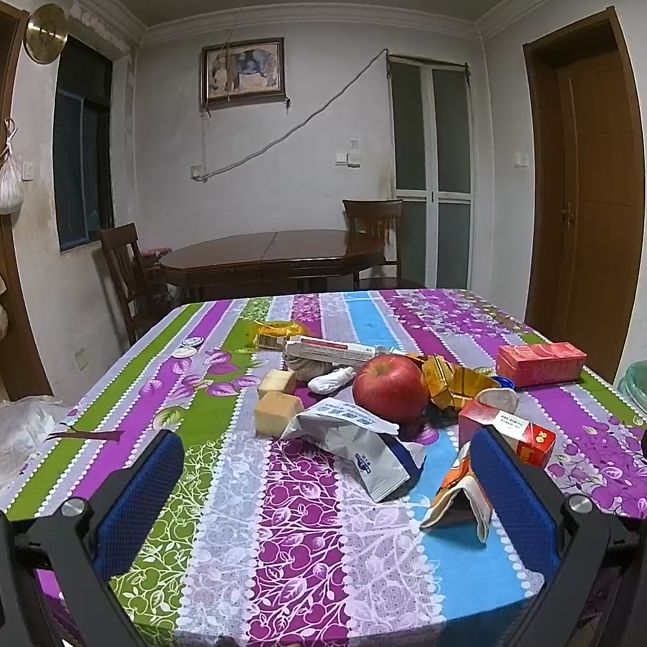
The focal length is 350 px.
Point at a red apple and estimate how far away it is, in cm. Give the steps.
Position in the image: (389, 386)
Endpoints: (360, 369), (426, 404)
Apparent size = sqrt((426 - 360)^2 + (404 - 369)^2) = 75 px
Physical size: about 7.5 cm
Depth = focal length * physical size / apparent size = 350 * 7.5 / 75 = 35.0 cm
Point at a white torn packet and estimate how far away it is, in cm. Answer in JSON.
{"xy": [339, 426], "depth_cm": 29.2}
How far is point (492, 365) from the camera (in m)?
0.459
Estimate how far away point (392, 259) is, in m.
2.430
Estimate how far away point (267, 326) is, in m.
0.541
